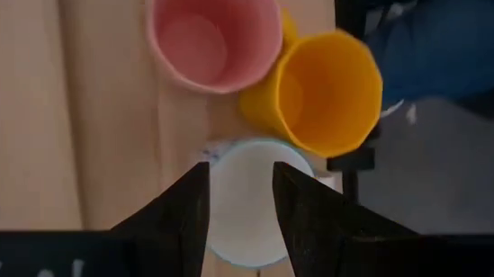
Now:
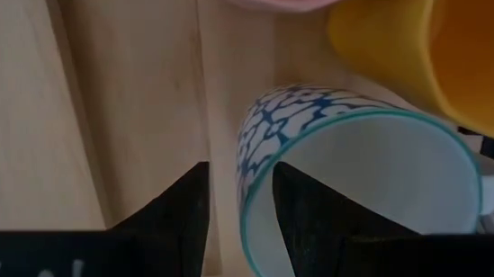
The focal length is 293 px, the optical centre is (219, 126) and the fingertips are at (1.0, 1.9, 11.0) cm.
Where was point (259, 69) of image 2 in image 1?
[197, 131]
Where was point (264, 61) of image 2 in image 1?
[200, 126]
